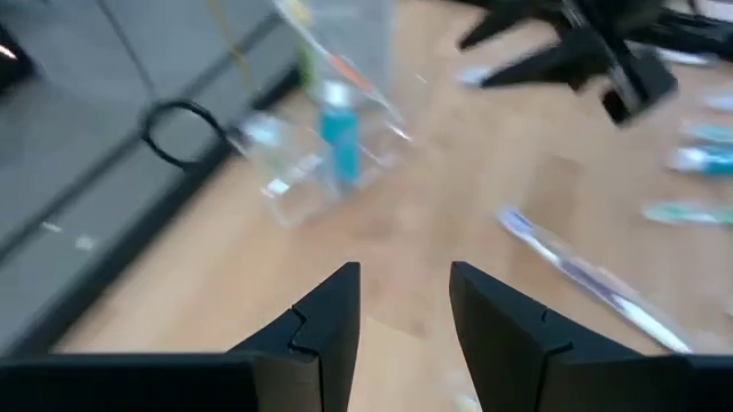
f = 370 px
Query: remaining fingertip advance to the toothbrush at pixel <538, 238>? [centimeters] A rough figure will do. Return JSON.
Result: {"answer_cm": 22}
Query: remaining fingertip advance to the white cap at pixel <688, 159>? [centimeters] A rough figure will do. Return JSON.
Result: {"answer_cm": 29}
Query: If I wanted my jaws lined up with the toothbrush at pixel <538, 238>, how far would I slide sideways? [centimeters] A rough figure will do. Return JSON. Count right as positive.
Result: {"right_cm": 15}
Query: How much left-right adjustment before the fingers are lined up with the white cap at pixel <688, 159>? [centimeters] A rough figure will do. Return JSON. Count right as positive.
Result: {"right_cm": 33}
